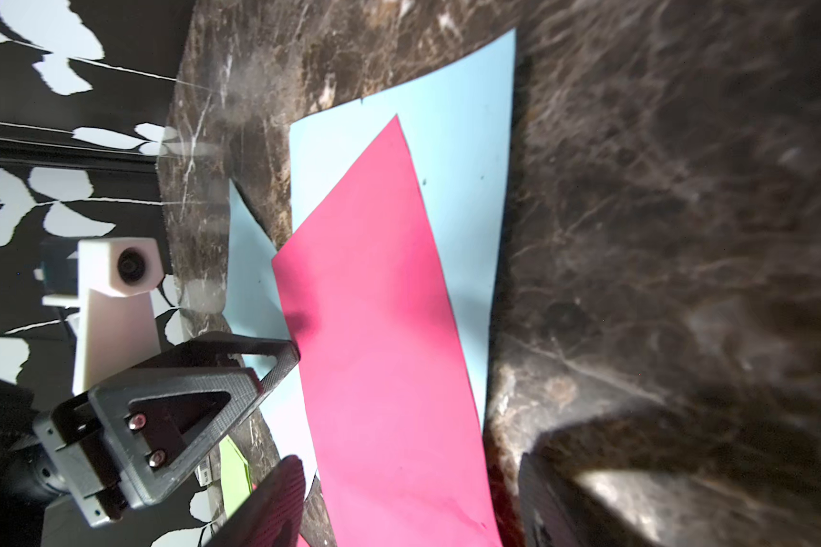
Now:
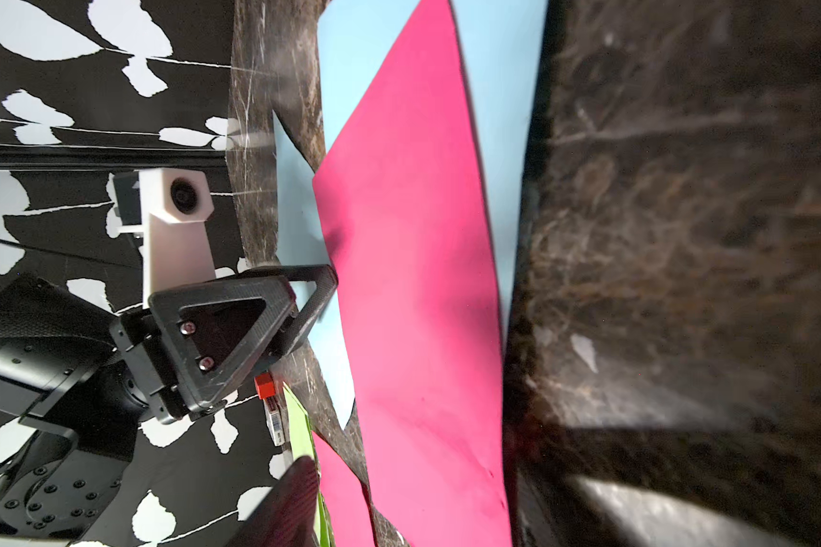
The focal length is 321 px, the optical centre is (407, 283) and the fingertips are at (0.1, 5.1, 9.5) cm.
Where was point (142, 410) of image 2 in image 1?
[54, 497]
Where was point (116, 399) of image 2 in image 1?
[22, 488]
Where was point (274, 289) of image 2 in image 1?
[240, 382]
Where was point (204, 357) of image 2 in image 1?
[155, 452]
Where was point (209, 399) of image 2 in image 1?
[157, 496]
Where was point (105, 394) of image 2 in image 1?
[6, 484]
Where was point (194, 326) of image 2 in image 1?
[144, 419]
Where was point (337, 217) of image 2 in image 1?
[300, 299]
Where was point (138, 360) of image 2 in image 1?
[72, 460]
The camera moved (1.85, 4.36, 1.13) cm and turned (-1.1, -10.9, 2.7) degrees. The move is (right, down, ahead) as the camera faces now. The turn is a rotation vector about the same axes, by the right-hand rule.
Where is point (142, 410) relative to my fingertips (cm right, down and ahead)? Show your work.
Match in image 1: (54, 497)
Lens distortion: small
With the camera's turn undone = (54, 497) rotated by (1.1, 10.9, -2.7) degrees = (178, 468)
Shift in y = 468 - 410 = 58 px
Pixels from centre = 468 - 283 = 185 px
Depth = (focal length · move down - pixels from centre · move ahead) / shift = (321 · 4.36 - 185 · 1.13) / 58 = (1399.56 - 209.05) / 58 = 1190.51 / 58 = 20.5 cm
Right of the camera ≈ -17.0 cm
Down from the camera ≈ 7.5 cm
From the fingertips = (right, down, depth) - fingertips = (-17.0, 7.5, 20.5) - (0.1, 5.1, 9.5) = (-17.1, 2.4, 11.0) cm
Would closing now pinch that exact spot? no
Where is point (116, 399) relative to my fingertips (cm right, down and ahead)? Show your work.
Match in image 1: (22, 488)
Lens distortion: small
With the camera's turn undone = (22, 488) rotated by (1.1, 10.9, -2.7) degrees = (155, 459)
Shift in y = 459 - 399 = 60 px
Pixels from centre = 459 - 283 = 176 px
Depth = (focal length · move down - pixels from centre · move ahead) / shift = (321 · 4.36 - 176 · 1.13) / 60 = (1399.56 - 198.88) / 60 = 1200.68 / 60 = 20.0 cm
Right of the camera ≈ -18.2 cm
Down from the camera ≈ 6.7 cm
From the fingertips = (right, down, depth) - fingertips = (-18.2, 6.7, 20.0) - (0.1, 5.1, 9.5) = (-18.3, 1.6, 10.5) cm
Would closing now pinch that exact spot? no
